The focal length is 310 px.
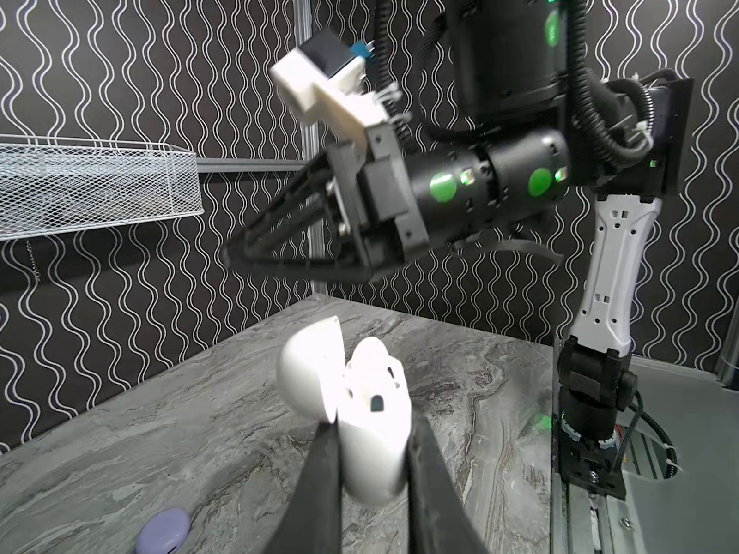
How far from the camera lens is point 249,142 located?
2.659ft

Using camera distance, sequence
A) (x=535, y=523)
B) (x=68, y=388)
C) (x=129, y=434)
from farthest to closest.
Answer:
1. (x=68, y=388)
2. (x=129, y=434)
3. (x=535, y=523)

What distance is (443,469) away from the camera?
0.07m

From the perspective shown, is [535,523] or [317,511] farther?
[535,523]

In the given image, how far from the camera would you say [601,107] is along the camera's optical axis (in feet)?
0.57

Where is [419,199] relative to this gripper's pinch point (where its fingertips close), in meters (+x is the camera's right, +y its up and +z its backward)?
(0.025, 0.085, -0.067)

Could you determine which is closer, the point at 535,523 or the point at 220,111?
the point at 535,523

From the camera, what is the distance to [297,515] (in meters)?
0.07

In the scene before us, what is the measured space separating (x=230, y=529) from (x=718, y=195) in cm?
90.3

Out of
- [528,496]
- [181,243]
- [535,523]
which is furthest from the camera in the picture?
[181,243]

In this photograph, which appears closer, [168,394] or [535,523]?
[535,523]

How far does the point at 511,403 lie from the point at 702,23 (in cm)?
68.1

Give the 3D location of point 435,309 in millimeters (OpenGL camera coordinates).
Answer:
(193, -84, -903)

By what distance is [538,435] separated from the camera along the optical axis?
1.593 ft

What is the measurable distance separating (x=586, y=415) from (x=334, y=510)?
0.51m

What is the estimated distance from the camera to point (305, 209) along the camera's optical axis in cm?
20.6

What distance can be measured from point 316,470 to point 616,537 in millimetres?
465

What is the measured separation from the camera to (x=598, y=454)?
436mm

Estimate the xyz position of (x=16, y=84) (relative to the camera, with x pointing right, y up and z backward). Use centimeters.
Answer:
(-53.3, 27.2, -46.9)

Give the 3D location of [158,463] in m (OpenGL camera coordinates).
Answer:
(-0.301, -0.248, -0.468)

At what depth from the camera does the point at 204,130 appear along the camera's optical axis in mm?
714

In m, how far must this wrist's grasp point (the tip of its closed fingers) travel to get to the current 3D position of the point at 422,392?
0.52

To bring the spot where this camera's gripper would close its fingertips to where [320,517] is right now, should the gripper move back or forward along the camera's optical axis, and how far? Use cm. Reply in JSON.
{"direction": "back", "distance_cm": 3.1}

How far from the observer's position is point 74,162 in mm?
500

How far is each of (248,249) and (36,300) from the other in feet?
1.97

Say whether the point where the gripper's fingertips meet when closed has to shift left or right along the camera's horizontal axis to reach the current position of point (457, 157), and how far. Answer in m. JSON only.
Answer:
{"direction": "right", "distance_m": 0.048}

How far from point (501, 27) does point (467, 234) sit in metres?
0.10
